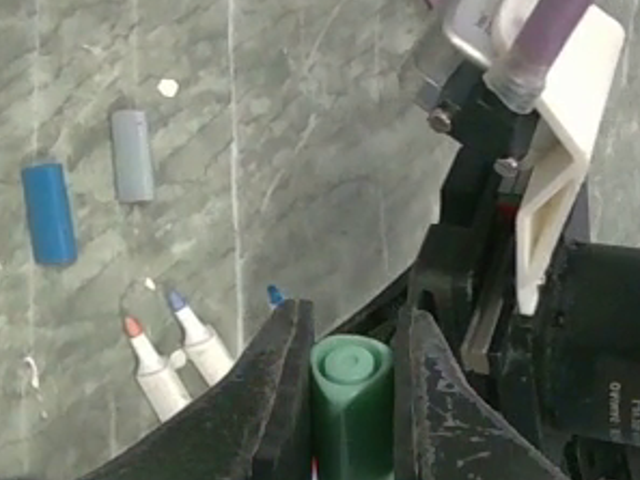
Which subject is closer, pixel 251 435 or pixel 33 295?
pixel 251 435

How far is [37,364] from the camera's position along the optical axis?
301mm

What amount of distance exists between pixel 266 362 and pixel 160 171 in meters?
0.224

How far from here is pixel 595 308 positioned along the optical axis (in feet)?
0.799

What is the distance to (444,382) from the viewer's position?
10.5cm

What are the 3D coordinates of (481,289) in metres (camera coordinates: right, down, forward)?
(0.042, 0.013, 0.237)

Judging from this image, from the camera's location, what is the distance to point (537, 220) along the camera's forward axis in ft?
0.765

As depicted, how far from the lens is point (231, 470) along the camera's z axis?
0.272ft

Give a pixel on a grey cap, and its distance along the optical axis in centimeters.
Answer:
(134, 156), 31.2 centimeters

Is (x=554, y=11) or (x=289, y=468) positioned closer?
(x=289, y=468)

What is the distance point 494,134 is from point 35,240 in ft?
0.508

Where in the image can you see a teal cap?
[354, 448]

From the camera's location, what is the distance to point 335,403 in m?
0.108

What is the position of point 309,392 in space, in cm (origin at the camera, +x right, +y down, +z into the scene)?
(-0.1, 1.8, 10.8)

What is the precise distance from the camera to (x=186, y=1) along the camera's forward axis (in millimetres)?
335

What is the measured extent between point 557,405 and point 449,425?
0.536ft

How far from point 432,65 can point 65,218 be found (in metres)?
0.142

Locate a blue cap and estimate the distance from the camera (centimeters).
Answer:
(50,212), 29.4 centimeters

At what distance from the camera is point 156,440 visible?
3.55 inches

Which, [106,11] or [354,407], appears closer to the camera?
[354,407]
